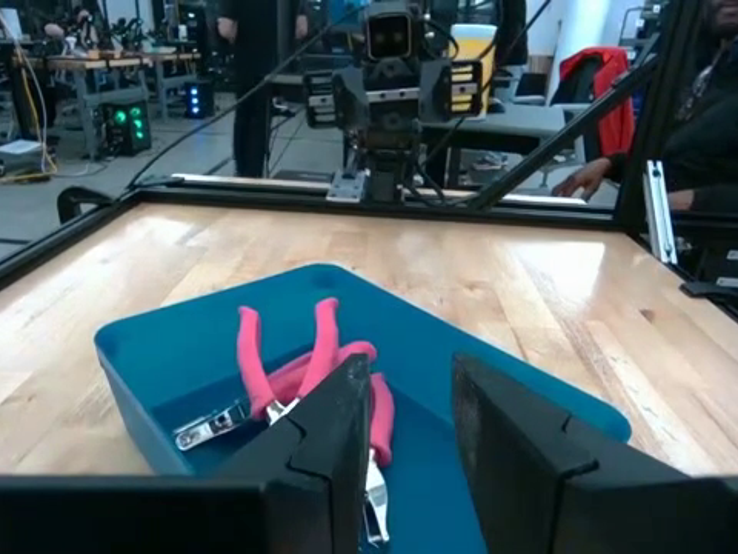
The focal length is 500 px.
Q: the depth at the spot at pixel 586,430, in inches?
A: 2.8 in
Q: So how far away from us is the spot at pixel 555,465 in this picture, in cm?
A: 6.1 cm
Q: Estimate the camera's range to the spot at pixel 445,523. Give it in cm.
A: 26.4 cm
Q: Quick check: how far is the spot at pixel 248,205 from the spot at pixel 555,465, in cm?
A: 72.2 cm
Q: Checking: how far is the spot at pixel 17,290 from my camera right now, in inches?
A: 18.5 in
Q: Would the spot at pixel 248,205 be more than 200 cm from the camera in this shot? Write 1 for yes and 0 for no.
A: 0
